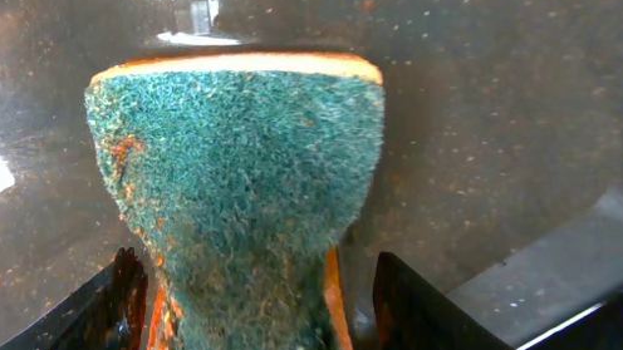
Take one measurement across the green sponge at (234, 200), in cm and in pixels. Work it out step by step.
True size ≈ 5.0 cm
Edges: (114, 200), (366, 200)
Apparent size = 366 - 114 = 252 px
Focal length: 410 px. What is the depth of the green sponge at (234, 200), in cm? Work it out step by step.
Distance from the camera = focal length * true size / apparent size = 410 * 5.0 / 252 = 8.1 cm
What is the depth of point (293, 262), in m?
0.081
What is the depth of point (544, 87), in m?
0.108
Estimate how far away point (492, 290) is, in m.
0.120
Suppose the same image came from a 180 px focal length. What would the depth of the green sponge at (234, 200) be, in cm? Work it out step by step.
Distance from the camera = focal length * true size / apparent size = 180 * 5.0 / 252 = 3.6 cm
